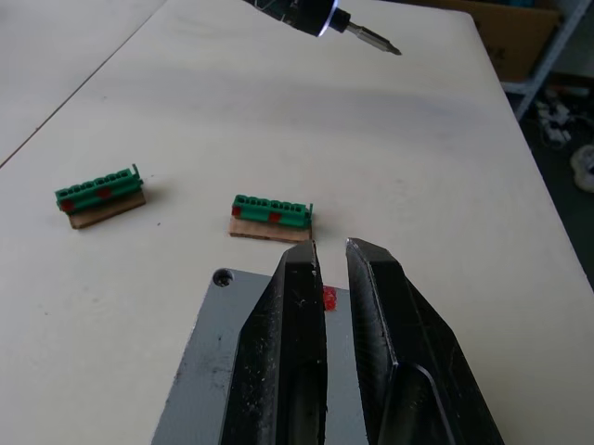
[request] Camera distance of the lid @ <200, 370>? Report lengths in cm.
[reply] 12.4 cm
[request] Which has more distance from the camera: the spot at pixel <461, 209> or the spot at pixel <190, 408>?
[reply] The spot at pixel <461, 209>
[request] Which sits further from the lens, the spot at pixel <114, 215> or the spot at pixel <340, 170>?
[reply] The spot at pixel <340, 170>
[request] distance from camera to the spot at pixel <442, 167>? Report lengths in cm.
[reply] 28.2 cm
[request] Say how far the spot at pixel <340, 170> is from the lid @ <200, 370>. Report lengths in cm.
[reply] 18.4 cm
